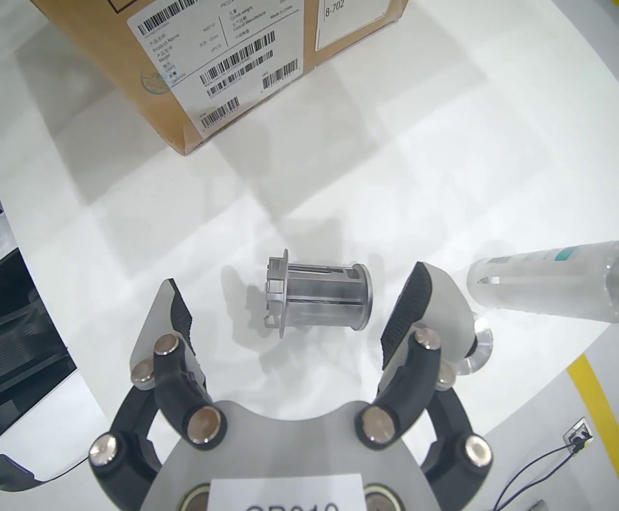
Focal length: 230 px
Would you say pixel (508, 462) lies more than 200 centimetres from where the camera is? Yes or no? no
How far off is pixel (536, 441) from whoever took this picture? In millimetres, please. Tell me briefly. The z-distance from the camera to pixel (536, 441) is 704 millimetres.
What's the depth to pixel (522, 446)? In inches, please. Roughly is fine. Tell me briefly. The camera sees pixel (522, 446) at a depth of 28 inches.
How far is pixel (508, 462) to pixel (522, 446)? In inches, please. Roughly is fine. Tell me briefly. The Euclidean distance from pixel (508, 462) to pixel (522, 446) measures 3 inches.
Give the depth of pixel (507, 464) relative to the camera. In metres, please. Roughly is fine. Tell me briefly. From the lens, pixel (507, 464) is about 0.69 metres away.
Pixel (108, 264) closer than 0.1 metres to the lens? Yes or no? no
